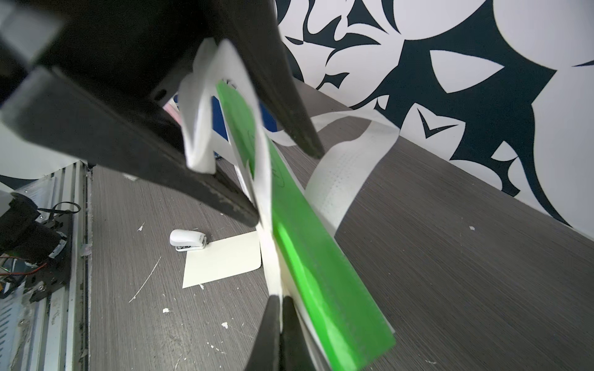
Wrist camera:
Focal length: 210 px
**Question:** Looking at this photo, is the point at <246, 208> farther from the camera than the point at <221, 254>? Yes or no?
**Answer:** no

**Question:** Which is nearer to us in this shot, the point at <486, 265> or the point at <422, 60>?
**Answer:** the point at <486, 265>

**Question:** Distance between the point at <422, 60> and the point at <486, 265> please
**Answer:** 357 millimeters

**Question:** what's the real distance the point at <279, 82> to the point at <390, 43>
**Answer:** 501 millimeters

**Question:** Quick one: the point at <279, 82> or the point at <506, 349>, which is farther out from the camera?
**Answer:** the point at <506, 349>

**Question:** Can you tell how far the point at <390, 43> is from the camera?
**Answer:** 444 millimeters

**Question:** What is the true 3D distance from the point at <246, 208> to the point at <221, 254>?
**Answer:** 321 millimeters

